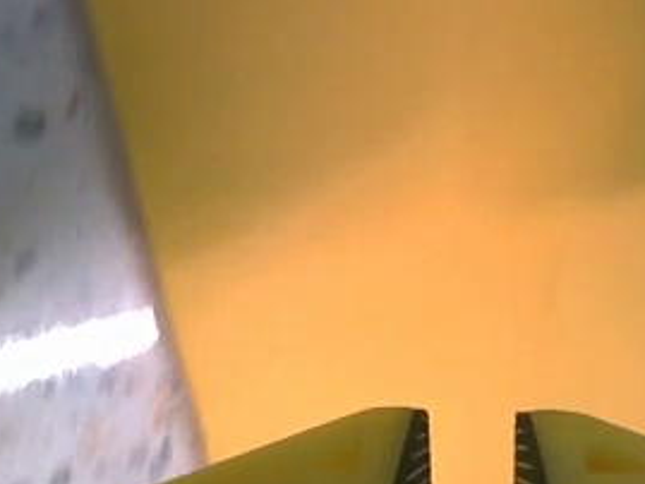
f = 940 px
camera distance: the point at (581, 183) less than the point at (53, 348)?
no

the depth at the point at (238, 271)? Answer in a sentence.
The point at (238, 271) appears at a camera distance of 13.1 cm.

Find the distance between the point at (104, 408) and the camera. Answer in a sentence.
Along the camera's viewing axis, the point at (104, 408) is 12.9 cm out.

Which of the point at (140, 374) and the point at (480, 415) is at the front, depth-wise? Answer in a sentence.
In this photo, of the point at (140, 374) and the point at (480, 415), the one closer to the camera is the point at (140, 374).

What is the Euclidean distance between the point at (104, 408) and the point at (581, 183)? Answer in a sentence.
A straight line from the point at (104, 408) to the point at (581, 183) would be 8.4 cm long.

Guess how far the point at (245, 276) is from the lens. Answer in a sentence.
Along the camera's viewing axis, the point at (245, 276) is 13.2 cm out.

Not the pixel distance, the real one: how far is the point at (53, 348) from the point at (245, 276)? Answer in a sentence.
The distance of the point at (53, 348) from the point at (245, 276) is about 2.5 cm.

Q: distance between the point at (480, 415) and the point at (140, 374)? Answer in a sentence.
From the point at (480, 415) to the point at (140, 374) it is 6.3 cm.

